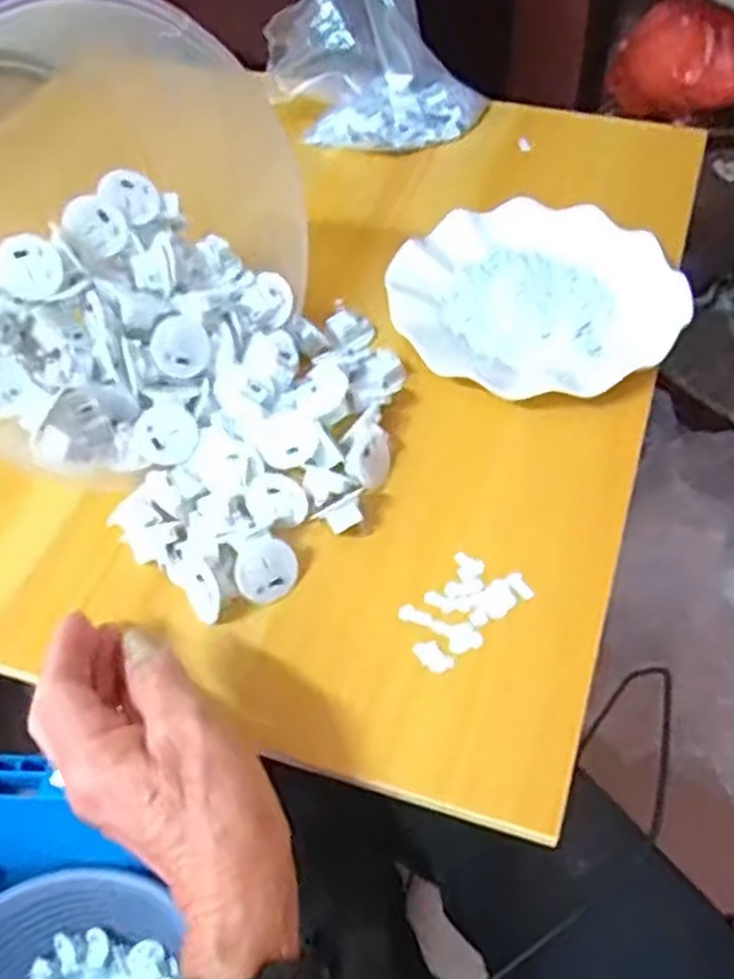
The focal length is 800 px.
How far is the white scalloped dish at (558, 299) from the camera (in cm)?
52.7
